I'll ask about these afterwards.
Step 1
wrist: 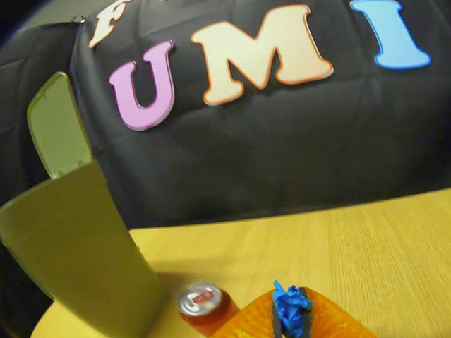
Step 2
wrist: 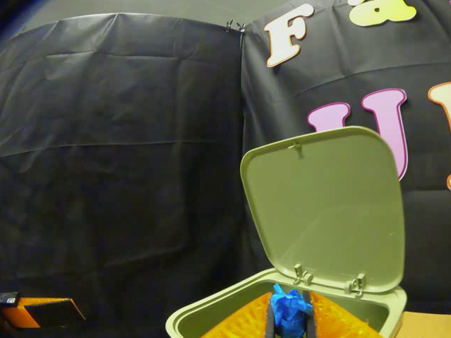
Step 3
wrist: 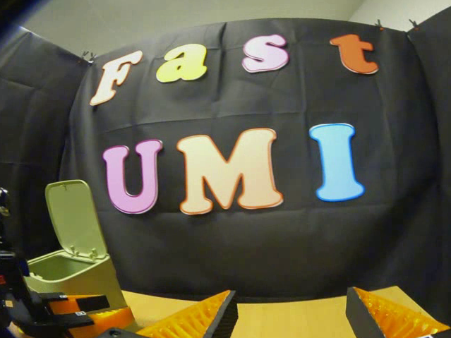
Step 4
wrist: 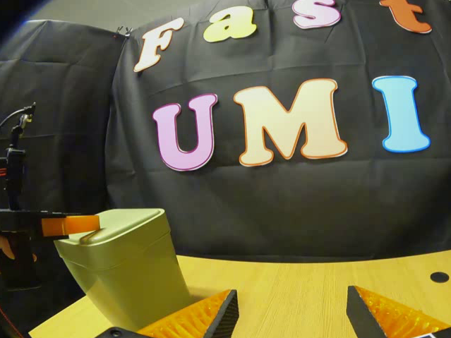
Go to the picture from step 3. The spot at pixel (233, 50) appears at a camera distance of 94.4 cm.
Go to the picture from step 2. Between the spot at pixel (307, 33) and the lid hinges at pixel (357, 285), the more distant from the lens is the spot at pixel (307, 33).
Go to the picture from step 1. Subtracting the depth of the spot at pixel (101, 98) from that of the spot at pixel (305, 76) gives -23.8 cm.
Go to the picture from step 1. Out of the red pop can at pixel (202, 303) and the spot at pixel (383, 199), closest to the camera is the red pop can at pixel (202, 303).
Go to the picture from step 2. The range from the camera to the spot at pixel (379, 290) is 14.9 cm.
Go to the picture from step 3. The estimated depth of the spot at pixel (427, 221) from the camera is 63.0 cm.
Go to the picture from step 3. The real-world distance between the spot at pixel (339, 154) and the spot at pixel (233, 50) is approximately 70.6 cm.
